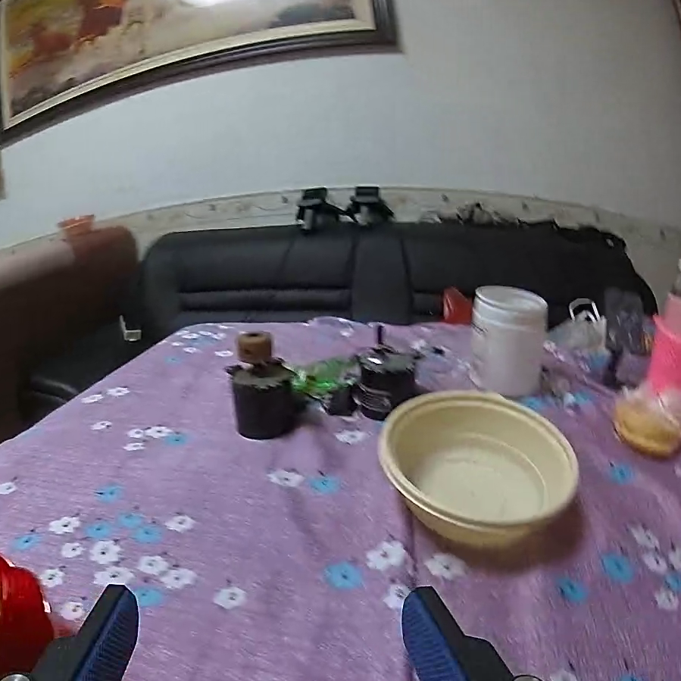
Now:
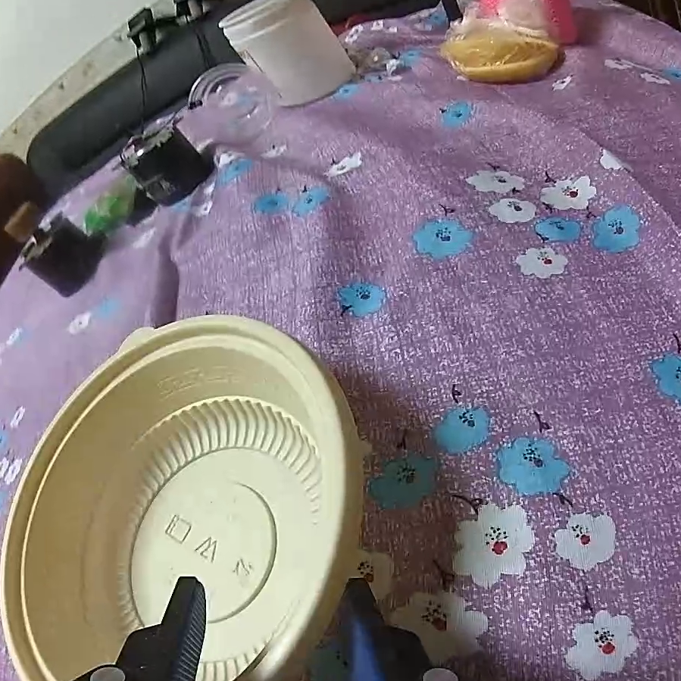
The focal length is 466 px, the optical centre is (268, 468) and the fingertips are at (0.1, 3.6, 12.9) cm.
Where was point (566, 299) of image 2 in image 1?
[678, 625]
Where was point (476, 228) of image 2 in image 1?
[636, 568]
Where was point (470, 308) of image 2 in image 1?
[632, 618]
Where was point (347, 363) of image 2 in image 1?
[568, 629]
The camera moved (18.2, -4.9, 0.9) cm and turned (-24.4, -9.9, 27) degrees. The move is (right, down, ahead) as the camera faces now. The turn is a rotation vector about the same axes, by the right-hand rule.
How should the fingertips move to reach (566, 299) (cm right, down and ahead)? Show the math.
In image 1: (678, 625)
Lens distortion: too large to triangulate
Depth ≈ 13.6 cm
Right of the camera ≈ 10.9 cm
Down from the camera ≈ -6.2 cm
From the fingertips = (right, down, depth) − fingertips = (10.9, -6.2, 13.6) − (0.1, 3.6, 12.9) = (10.8, -9.8, 0.7) cm
Between the fingers? no
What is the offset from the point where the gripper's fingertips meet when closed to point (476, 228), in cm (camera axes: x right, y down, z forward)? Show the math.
In image 1: (636, 568)
Lens distortion: too large to triangulate
Depth ≈ 16.8 cm
Right of the camera ≈ 9.0 cm
Down from the camera ≈ -10.4 cm
From the fingertips = (right, down, depth) − fingertips = (9.0, -10.4, 16.8) − (0.1, 3.6, 12.9) = (8.9, -14.0, 3.9) cm
Between the fingers? no
